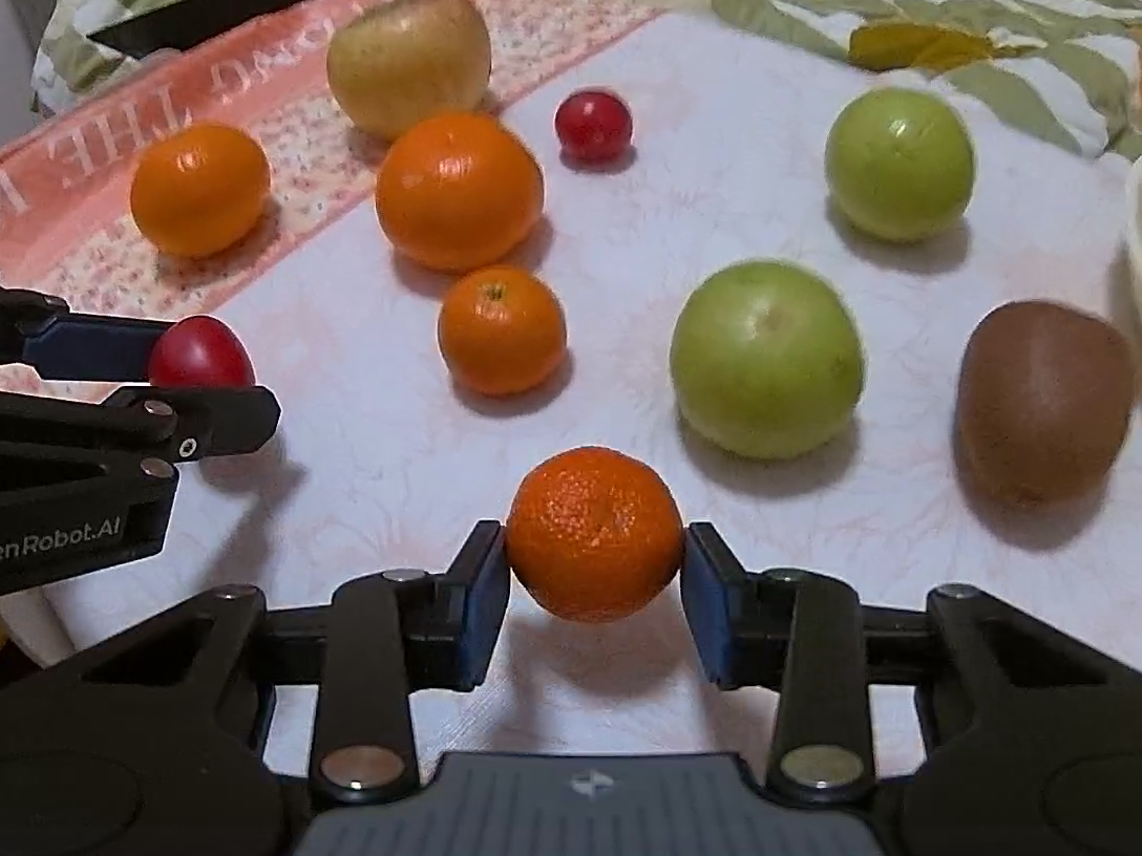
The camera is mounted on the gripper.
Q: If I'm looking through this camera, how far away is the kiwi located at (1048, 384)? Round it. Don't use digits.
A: eighteen centimetres
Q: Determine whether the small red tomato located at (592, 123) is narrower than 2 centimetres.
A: no
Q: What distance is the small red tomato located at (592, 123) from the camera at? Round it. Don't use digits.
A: thirty centimetres
